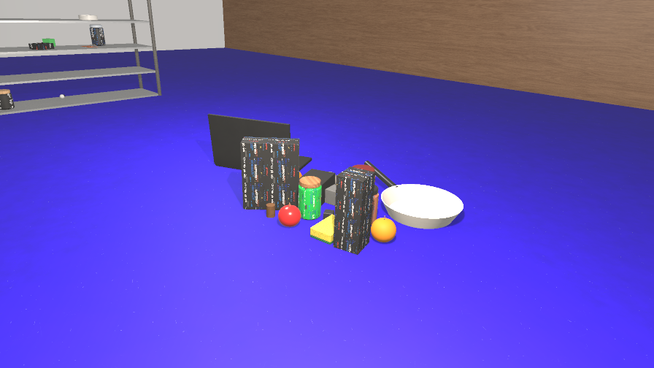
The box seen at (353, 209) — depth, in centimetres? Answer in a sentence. The camera is 98.5 cm from the box seen at (353, 209).
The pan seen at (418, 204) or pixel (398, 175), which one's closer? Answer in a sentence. Pretty sure it's the pan seen at (418, 204).
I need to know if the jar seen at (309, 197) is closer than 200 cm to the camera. Yes.
